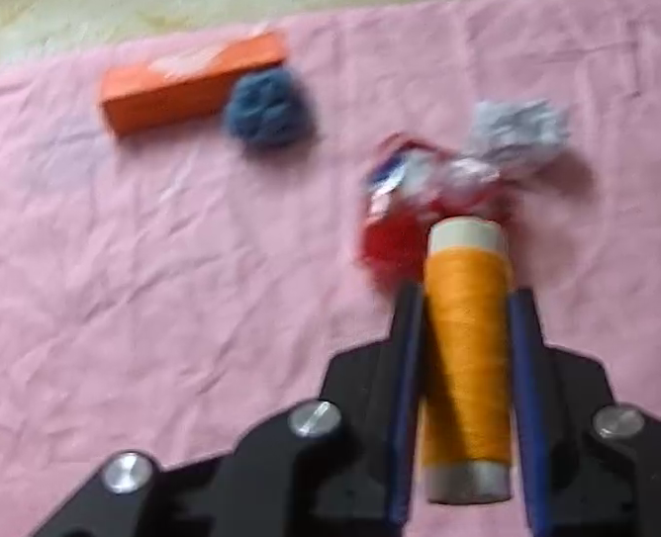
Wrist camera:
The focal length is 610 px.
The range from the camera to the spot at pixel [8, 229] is 25 cm.
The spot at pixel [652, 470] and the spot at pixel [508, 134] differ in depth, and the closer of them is the spot at pixel [652, 470].
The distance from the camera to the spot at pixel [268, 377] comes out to 20 cm.
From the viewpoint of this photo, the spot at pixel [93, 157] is 27 cm away.
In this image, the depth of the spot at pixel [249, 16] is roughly 167 cm.
